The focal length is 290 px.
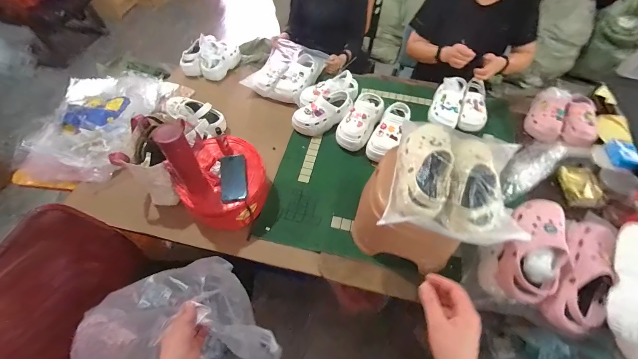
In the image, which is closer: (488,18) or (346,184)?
(346,184)

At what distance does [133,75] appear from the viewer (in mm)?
1332

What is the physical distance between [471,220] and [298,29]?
54.41 inches

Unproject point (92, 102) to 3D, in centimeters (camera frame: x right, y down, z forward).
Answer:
(-88.8, -30.2, 114.4)

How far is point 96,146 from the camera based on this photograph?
1.002m

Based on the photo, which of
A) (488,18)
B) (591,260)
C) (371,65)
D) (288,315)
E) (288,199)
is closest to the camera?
(591,260)

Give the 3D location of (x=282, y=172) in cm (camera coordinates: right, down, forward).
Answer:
(-13.5, -2.5, 106.5)

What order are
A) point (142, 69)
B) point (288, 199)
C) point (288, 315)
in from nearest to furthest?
point (288, 199)
point (288, 315)
point (142, 69)

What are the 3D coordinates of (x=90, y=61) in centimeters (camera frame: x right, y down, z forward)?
(-175.2, -90.7, 223.6)

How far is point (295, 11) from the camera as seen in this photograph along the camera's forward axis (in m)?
1.543

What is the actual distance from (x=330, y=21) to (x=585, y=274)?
1479 millimetres

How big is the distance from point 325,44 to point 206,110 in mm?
872

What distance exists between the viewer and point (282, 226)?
0.936 metres

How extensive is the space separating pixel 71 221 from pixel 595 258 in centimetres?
140.0

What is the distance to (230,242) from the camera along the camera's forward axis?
2.983 ft

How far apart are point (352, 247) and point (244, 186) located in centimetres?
37.2

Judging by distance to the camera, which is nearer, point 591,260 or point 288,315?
point 591,260

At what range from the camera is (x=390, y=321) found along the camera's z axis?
4.602 ft

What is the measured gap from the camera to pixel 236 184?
86.2cm

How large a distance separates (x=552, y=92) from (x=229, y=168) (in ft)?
4.416

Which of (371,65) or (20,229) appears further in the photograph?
(371,65)

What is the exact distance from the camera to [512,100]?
1.647 metres

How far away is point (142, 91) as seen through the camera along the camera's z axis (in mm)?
1167
